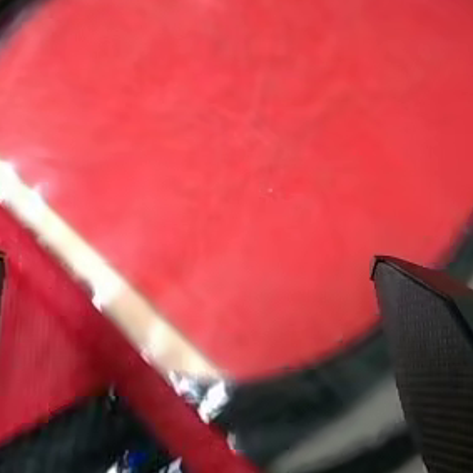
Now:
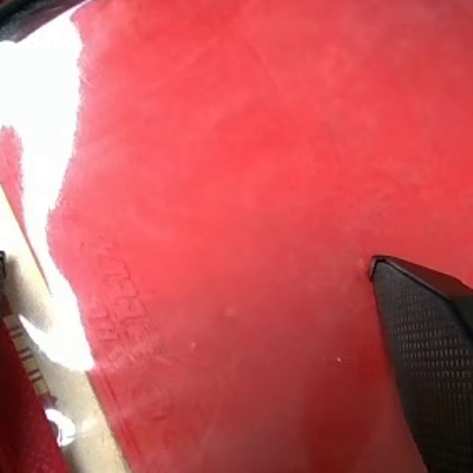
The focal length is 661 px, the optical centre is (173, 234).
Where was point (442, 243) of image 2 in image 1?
[343, 98]
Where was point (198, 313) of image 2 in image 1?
[198, 207]
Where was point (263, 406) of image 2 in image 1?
[265, 246]
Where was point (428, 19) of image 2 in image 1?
out of view
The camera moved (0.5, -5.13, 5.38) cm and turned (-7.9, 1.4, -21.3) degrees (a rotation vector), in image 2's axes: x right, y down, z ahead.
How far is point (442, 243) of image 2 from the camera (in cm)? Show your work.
Match in image 1: (343, 98)
Lens distortion: small
Corrected for the turn = (343, 98) rotated by (7.9, -1.4, 21.3) degrees = (387, 74)
Shift in y = 74 - 243 = -169 px
Pixels from centre = 74 - 234 = -160 px
Depth = (focal length * move down - pixels from centre * move ahead) / shift = (661 * (-5.13) - (-160) * 5.38) / (-169) = (-3390.93 - (-860.8)) / (-169) = -2530.13 / (-169) = 15.0 cm
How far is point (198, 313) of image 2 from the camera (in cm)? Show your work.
Match in image 1: (198, 207)
Lens distortion: small
Corrected for the turn = (198, 207) rotated by (7.9, -1.4, 21.3) degrees = (208, 125)
Shift in y = 125 - 313 = -188 px
Pixels from centre = 125 - 234 = -109 px
Depth = (focal length * move down - pixels from centre * move ahead) / shift = (661 * (-5.13) - (-109) * 5.38) / (-188) = (-3390.93 - (-586.42)) / (-188) = -2804.51 / (-188) = 14.9 cm
